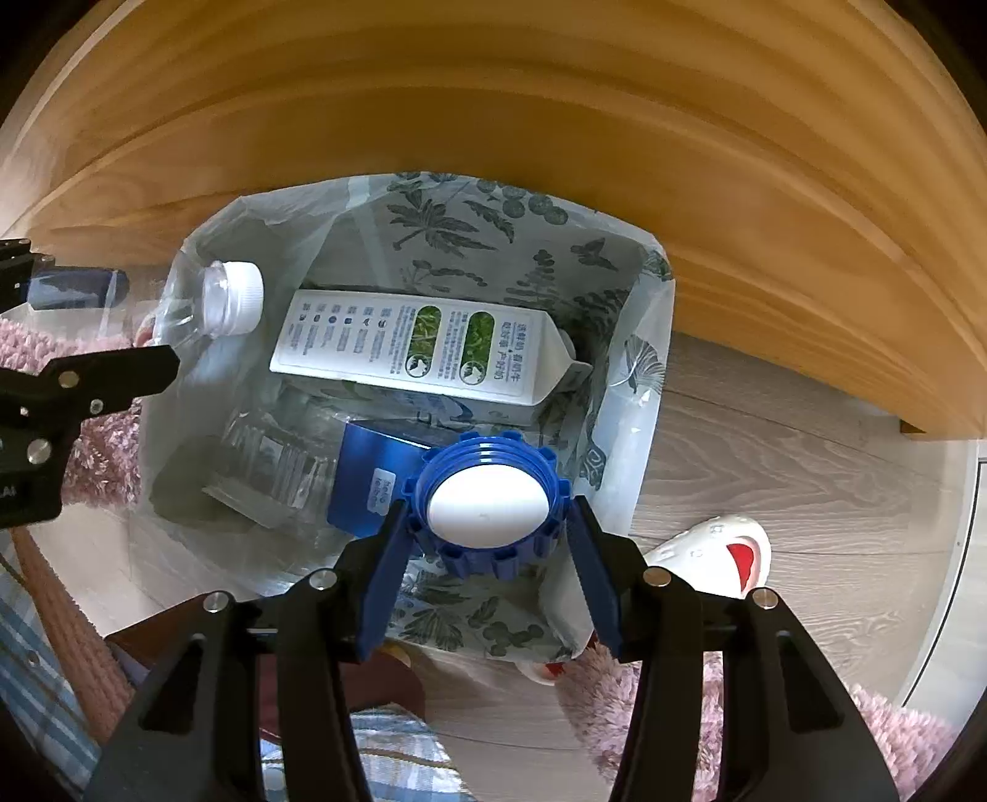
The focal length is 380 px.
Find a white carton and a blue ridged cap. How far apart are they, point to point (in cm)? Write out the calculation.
White carton: pixel (495, 358), depth ~ 24.8 cm
Blue ridged cap: pixel (474, 449), depth ~ 13.4 cm
Offset across the image ~ 4.8 cm
Depth offset = 24.8 - 13.4 = 11.4 cm
Distance = sqrt(offset across the image**2 + depth offset**2) = sqrt(4.8**2 + 11.4**2) = 12.4 cm
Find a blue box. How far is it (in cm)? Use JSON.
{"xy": [382, 452], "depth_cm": 19.0}
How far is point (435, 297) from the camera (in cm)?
25.9
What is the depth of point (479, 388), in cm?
24.4
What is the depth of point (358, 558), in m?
0.083
